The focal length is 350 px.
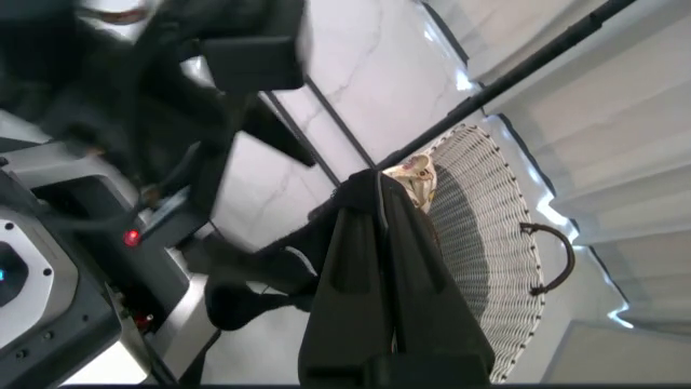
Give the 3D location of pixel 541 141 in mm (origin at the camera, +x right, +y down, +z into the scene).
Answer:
(792, -219, 1392)

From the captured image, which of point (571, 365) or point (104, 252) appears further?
point (571, 365)

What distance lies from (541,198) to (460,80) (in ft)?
1.944

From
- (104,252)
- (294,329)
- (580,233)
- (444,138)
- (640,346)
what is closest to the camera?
(104,252)

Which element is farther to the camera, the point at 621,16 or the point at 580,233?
the point at 580,233

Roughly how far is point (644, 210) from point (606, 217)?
0.131 meters

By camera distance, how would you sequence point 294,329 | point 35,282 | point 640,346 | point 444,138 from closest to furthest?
point 35,282
point 444,138
point 294,329
point 640,346

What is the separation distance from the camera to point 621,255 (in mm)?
1398

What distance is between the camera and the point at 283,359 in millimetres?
885

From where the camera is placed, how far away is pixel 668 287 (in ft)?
4.338

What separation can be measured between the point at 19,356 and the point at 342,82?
106.1cm

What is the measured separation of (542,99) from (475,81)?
0.258 meters

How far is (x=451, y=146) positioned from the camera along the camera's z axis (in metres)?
0.811

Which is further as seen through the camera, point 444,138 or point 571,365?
point 571,365

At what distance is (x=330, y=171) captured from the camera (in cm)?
108.7

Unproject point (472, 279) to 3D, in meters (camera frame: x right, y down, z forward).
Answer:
(0.322, 0.208, 0.873)

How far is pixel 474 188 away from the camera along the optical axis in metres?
0.845

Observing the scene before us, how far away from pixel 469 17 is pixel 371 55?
442 millimetres

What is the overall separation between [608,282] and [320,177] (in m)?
1.339

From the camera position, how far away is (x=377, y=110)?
1.229 m

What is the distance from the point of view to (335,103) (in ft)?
3.820

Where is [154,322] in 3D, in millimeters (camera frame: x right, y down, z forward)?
(-346, 233, 640)

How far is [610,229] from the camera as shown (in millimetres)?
1339
